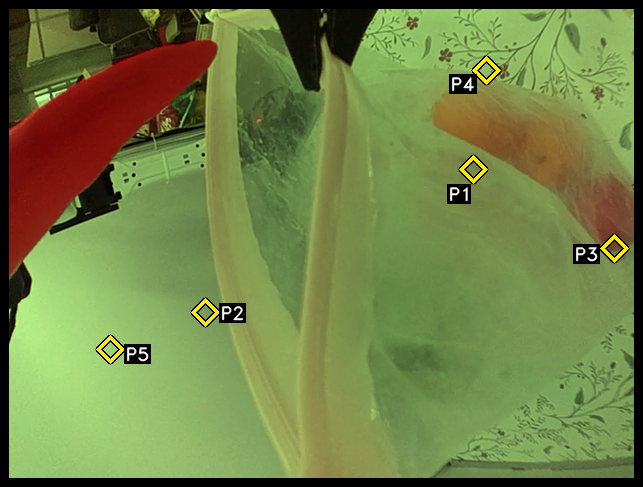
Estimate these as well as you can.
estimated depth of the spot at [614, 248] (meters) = 0.249
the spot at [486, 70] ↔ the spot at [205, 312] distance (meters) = 0.635
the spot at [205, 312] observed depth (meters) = 0.652
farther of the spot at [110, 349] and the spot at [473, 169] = spot at [110, 349]
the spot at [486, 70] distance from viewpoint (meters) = 0.298
